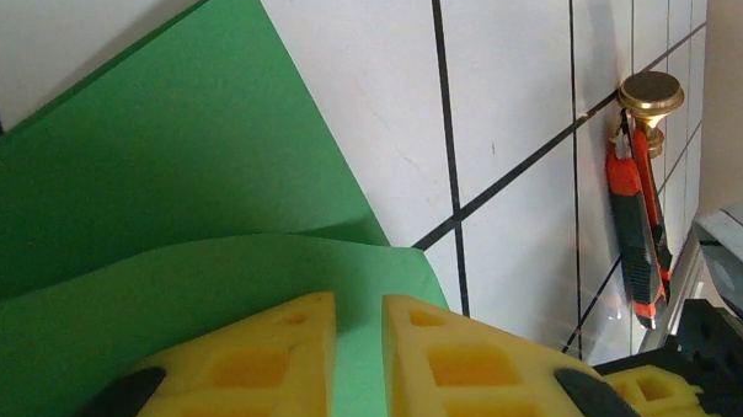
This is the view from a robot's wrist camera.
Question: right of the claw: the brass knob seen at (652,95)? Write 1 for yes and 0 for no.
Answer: 1

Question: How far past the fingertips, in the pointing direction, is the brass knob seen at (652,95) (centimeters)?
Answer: 15.6 centimeters.

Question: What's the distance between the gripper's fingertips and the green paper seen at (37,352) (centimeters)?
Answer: 5.4 centimeters.

